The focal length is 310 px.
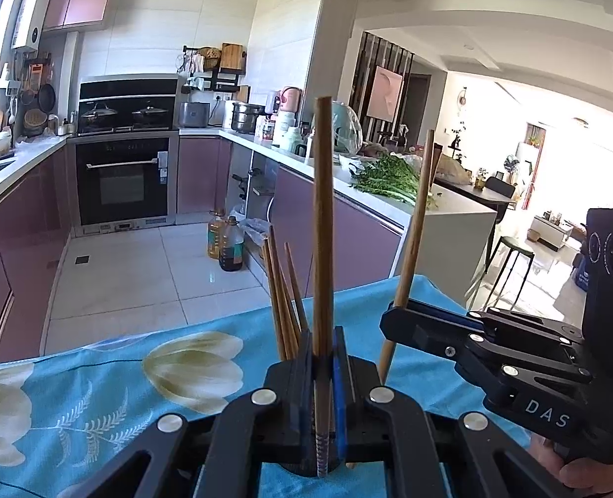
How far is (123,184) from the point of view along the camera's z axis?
197.8cm

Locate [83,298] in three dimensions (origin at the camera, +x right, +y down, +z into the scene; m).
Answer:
(-1.264, 0.268, 1.370)

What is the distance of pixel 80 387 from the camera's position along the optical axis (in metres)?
0.249

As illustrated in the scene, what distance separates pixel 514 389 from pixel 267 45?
268.0 cm

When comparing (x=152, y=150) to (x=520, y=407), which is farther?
(x=152, y=150)

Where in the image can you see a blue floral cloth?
[70,410]

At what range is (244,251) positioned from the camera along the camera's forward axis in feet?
6.512

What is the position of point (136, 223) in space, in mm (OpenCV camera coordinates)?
(-1363, -210, 2166)

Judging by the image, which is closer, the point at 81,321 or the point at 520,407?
the point at 520,407

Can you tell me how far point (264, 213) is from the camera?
5.994 feet

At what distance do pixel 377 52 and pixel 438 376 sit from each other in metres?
3.919

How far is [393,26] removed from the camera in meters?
2.550

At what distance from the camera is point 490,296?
90.00 inches

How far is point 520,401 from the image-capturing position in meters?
0.081

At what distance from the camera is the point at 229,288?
174.4 cm

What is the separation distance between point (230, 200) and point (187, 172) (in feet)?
1.513

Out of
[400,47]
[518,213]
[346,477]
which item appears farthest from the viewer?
[518,213]

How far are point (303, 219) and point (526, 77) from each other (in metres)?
4.063

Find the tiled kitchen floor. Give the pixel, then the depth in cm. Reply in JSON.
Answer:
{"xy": [129, 276], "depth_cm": 164.9}
